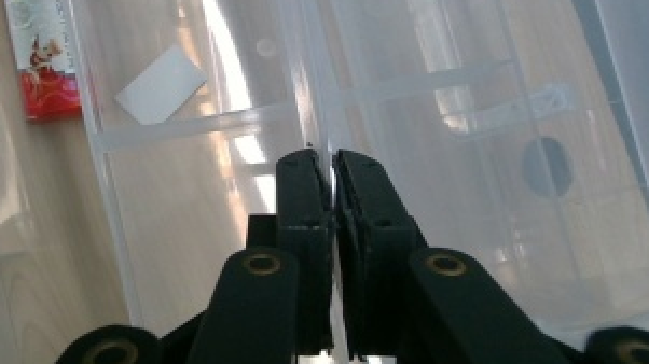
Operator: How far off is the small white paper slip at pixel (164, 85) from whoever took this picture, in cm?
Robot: approximately 30 cm
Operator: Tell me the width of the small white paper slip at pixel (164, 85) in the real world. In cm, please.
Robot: approximately 3 cm
